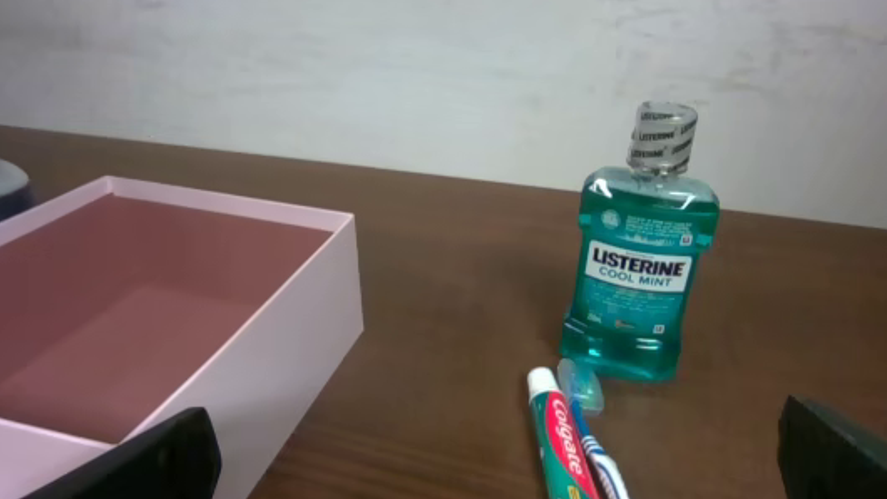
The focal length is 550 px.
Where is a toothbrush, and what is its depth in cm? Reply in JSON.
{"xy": [603, 462], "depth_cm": 28.0}
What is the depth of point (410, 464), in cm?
29.5
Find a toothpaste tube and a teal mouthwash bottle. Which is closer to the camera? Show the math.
Toothpaste tube: pixel (569, 481), depth ≈ 26.6 cm
Teal mouthwash bottle: pixel (651, 208), depth ≈ 29.7 cm
Depths: 26.6 < 29.7
Closer: toothpaste tube
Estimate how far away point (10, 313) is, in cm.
32.8
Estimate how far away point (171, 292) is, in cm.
41.7
